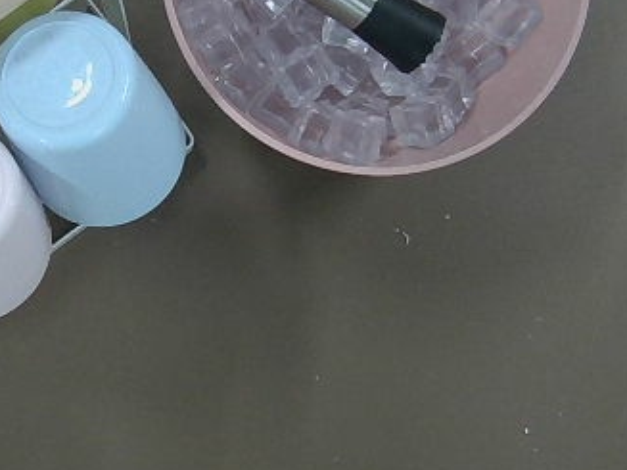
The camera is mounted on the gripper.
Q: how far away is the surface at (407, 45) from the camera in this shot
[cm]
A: The depth is 41.5cm.
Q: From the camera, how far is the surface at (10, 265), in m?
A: Roughly 0.342m.
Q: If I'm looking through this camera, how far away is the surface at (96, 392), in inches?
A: Somewhere near 18.4in.
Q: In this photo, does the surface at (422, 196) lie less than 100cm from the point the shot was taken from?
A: yes
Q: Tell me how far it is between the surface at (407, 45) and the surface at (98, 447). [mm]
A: I'd say 259mm.
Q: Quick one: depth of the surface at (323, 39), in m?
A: About 0.446m from the camera.
